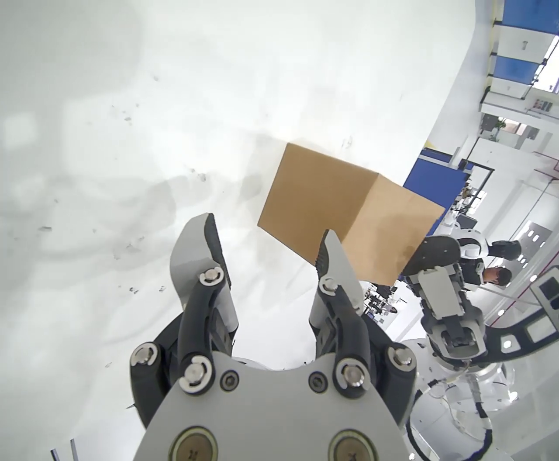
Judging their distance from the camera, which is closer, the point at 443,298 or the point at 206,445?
the point at 206,445

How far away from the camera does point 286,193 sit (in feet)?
0.595

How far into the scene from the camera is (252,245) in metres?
0.214

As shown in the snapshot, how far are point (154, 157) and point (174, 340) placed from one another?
0.092 metres

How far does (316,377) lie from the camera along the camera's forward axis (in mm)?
61

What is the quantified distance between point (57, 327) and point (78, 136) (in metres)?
0.110

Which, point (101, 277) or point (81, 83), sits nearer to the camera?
point (81, 83)

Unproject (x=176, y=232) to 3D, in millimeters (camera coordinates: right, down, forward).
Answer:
(-66, -3, 144)

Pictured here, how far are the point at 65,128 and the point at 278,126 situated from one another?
0.128 metres

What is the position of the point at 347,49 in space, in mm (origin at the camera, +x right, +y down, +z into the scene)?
(65, -160, 169)

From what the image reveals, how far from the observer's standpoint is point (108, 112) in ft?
0.283

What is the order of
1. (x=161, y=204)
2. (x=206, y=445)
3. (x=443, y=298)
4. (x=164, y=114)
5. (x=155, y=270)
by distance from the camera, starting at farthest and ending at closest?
(x=443, y=298) → (x=155, y=270) → (x=161, y=204) → (x=164, y=114) → (x=206, y=445)

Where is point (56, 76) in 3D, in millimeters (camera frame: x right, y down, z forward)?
(-80, -60, 69)

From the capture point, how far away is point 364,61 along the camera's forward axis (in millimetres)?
192

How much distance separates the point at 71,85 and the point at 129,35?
31mm

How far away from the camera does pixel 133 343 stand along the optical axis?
6.44 inches

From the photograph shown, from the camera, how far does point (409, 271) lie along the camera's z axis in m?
0.195

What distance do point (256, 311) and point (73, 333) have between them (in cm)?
21.2

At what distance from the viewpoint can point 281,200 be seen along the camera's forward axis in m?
0.185

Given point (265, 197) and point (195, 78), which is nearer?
point (195, 78)

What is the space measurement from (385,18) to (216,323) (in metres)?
0.294

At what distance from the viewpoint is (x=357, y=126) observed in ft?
0.805

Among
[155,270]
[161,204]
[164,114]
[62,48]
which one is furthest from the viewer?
[155,270]
